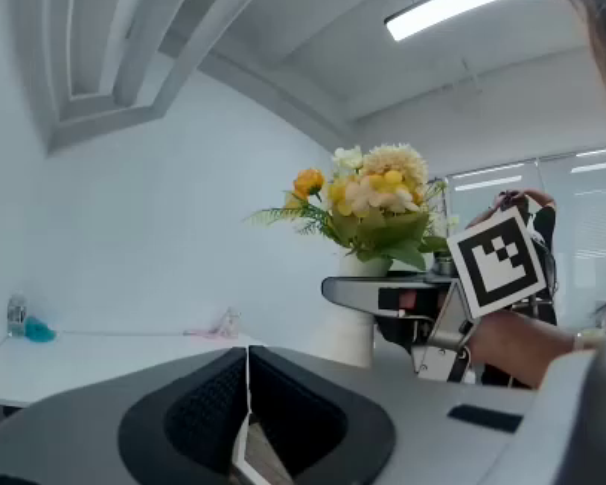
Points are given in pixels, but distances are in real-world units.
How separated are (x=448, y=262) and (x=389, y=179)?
0.305 feet

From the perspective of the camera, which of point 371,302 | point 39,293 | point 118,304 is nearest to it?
point 371,302

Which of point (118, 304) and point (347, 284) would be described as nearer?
point (347, 284)

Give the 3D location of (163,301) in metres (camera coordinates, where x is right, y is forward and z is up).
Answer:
(-0.619, 0.871, -0.281)

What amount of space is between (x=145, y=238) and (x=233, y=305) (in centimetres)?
59.0

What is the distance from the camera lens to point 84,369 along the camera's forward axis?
17.83 inches

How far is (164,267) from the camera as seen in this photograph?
86.4 centimetres

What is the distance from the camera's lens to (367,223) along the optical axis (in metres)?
0.221

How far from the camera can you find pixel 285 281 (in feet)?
4.592

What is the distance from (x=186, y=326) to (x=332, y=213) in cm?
103.9

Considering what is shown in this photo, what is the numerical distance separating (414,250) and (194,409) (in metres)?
0.209

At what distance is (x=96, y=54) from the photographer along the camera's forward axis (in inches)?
17.61

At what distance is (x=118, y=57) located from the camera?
1.753 feet

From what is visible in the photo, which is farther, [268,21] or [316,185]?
[268,21]

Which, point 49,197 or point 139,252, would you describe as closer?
point 49,197

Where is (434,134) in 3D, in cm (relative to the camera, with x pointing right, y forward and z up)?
(118.2, 181.7, 90.2)

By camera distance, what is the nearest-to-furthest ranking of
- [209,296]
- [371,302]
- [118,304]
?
[371,302] → [118,304] → [209,296]

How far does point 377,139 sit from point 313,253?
133.7cm

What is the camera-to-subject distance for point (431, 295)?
0.189m

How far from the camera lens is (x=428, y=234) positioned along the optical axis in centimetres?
22.7

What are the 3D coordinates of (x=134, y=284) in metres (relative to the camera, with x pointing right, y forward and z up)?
(-0.696, 0.767, -0.194)

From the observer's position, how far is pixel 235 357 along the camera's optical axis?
89 millimetres

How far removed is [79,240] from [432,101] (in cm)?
261.3
